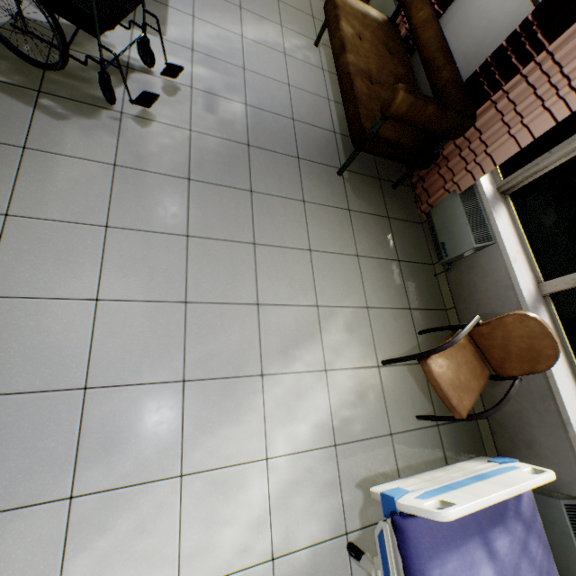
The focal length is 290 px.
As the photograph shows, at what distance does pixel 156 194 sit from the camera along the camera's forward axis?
2.09 metres

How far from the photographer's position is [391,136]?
2.59 meters

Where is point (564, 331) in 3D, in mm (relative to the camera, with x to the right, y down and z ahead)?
(2113, 333, 2199)

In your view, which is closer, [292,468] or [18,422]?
[18,422]

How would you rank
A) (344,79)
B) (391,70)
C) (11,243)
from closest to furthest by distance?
1. (11,243)
2. (344,79)
3. (391,70)

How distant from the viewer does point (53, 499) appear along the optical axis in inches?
53.8

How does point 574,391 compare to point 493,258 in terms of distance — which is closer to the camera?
point 574,391

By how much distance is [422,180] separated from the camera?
10.2 ft

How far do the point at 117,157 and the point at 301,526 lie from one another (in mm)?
2738

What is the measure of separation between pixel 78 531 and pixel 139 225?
66.7 inches

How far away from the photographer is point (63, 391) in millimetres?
1514

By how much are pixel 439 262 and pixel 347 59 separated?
2144mm

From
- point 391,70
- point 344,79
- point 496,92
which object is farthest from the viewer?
point 391,70

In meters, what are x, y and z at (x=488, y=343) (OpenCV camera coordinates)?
(1.46, 0.40, 2.11)

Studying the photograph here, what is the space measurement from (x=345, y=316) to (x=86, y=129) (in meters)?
2.37

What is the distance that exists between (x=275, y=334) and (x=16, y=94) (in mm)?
2399

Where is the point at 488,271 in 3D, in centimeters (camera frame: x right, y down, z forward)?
(179, -15, 257)

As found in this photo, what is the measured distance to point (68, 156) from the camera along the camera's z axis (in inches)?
76.3

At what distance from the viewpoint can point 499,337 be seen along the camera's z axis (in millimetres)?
2041

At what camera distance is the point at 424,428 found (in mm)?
2330

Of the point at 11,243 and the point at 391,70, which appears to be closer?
the point at 11,243

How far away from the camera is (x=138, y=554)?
1.42 m

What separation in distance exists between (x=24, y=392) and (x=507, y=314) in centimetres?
287
